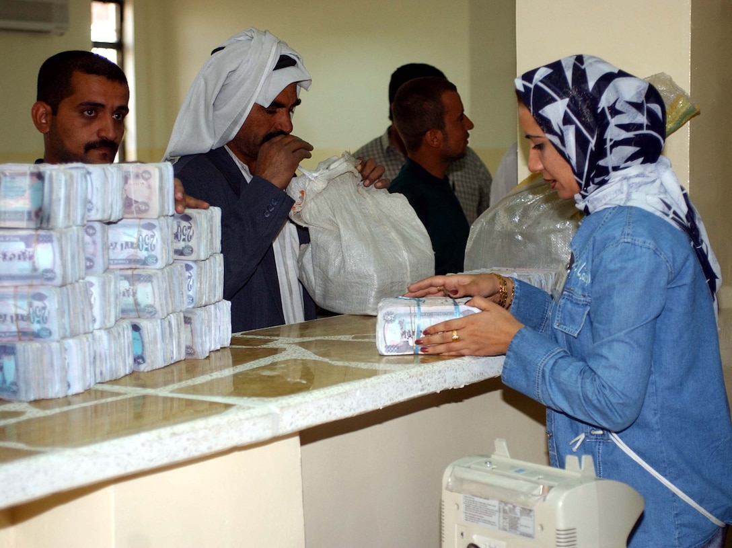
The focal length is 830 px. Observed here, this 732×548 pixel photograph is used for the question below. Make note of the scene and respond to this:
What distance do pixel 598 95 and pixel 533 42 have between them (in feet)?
4.30

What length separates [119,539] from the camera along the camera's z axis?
132cm

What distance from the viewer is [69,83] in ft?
10.2

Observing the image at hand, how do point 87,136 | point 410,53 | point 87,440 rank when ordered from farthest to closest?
1. point 410,53
2. point 87,136
3. point 87,440

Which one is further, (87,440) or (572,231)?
(572,231)

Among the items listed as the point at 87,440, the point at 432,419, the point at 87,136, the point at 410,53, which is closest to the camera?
the point at 87,440

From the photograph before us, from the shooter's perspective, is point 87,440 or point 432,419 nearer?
point 87,440

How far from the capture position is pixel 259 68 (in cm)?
266

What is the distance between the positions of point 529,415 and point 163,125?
5178 millimetres

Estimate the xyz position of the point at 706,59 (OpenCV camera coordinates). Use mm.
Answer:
(1069, -675, 2607)

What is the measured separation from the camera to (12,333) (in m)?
1.47

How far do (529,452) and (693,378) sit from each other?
3.49 feet

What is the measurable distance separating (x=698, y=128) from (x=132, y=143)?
5359mm

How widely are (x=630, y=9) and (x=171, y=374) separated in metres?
1.88

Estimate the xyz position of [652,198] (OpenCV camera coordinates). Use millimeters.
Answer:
(568, -151, 1643)

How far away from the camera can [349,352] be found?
6.31ft

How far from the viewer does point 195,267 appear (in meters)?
1.84

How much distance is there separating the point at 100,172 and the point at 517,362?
91cm

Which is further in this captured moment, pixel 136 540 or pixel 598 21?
pixel 598 21

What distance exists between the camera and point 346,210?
250 centimetres

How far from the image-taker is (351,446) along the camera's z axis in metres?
2.14

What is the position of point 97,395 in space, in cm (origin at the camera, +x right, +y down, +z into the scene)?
(-49, 22, 153)

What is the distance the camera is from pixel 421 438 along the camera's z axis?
2.32 meters
